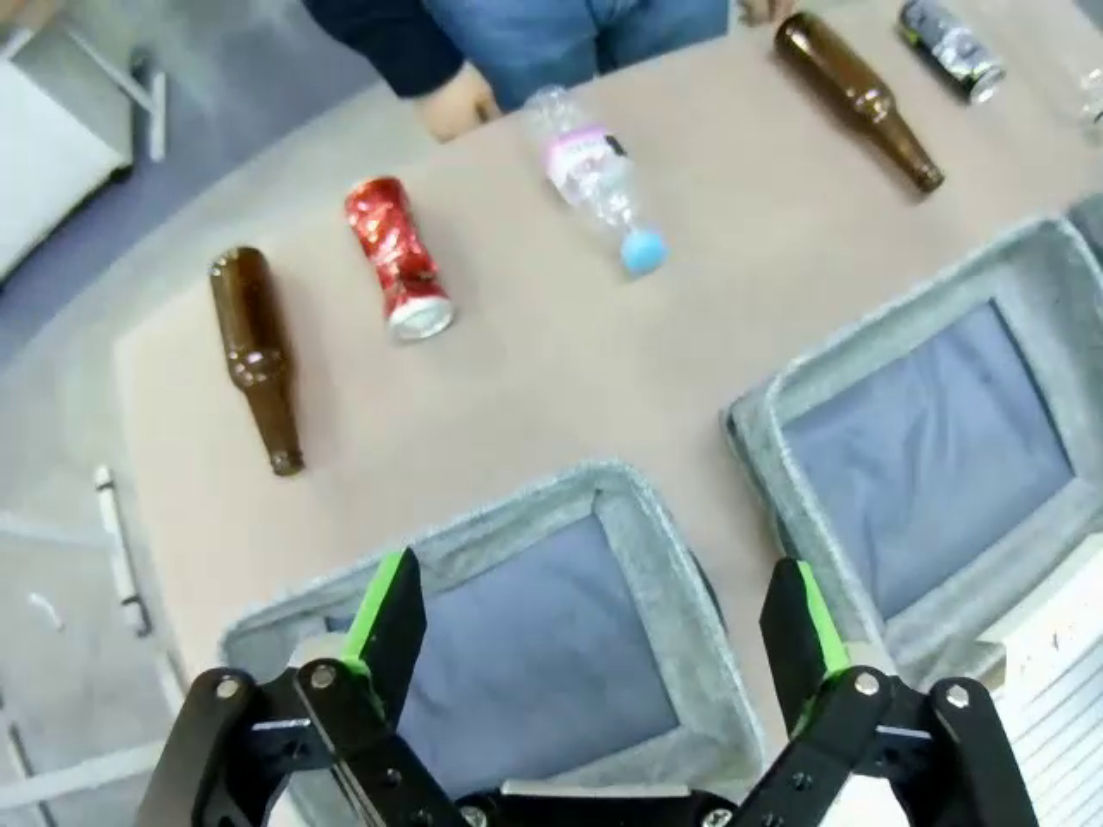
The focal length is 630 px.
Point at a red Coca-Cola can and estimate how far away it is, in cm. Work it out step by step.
Location: (419, 310)
Endpoints: (374, 268), (424, 248)
Size in pixels = √((424 - 374)² + (268 - 248)²) = 54 px
True size ≈ 4.0 cm
Depth = focal length × true size / size in pixels = 630 × 4.0 / 54 = 46.7 cm
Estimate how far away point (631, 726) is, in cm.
39.2
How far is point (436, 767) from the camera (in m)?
0.402
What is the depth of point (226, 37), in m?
2.138
